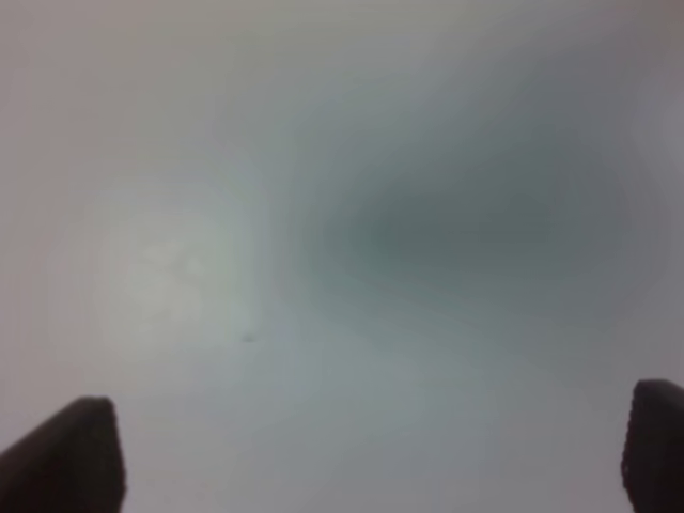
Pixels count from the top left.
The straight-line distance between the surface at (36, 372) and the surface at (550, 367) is 22.1cm.
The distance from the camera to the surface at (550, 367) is 27.8cm.
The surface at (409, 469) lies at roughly 28.4cm from the camera.
